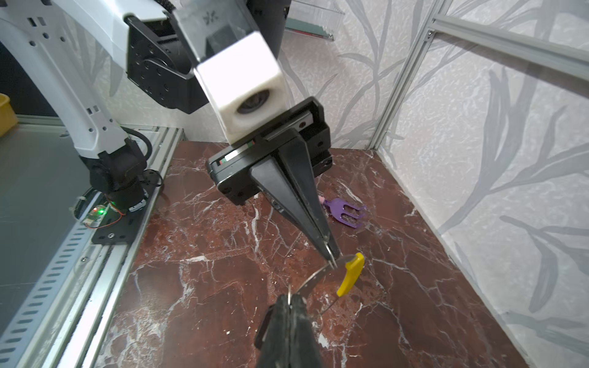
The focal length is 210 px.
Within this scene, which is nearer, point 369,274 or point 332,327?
point 332,327

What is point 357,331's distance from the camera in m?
0.368

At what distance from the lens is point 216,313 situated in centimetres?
35.3

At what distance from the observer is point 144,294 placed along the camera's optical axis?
357 mm

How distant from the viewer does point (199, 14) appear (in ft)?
0.270

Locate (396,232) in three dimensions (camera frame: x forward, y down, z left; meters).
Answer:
(0.540, 0.115, -0.286)

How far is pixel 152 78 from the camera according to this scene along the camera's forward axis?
0.666ft

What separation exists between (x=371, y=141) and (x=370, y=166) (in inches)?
6.32

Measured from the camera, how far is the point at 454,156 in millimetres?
548

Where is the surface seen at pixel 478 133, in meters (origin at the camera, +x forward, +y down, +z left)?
(0.494, -0.118, -0.458)

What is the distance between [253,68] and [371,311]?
1.465 feet

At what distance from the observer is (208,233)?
17.88 inches

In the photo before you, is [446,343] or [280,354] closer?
[280,354]

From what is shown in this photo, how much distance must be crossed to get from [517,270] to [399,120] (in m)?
0.497

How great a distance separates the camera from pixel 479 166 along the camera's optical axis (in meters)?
0.490

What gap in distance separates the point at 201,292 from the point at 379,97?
768 mm

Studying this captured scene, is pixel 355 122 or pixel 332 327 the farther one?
pixel 355 122
